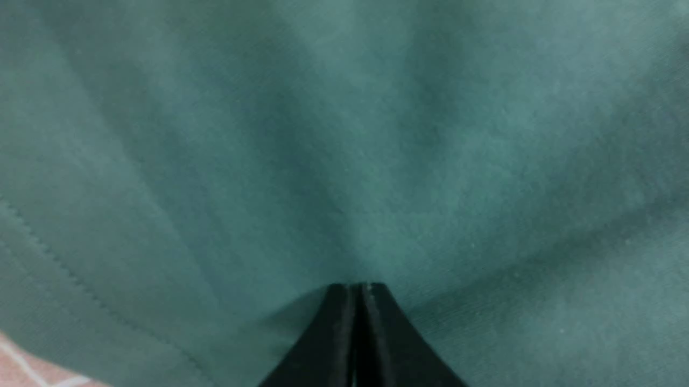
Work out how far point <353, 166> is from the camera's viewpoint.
110 mm
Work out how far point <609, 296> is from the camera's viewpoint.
116 mm
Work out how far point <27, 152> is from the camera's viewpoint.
109 mm
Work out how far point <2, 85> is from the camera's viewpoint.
101 mm
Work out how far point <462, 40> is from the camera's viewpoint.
102 mm
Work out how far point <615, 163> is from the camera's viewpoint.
110 mm
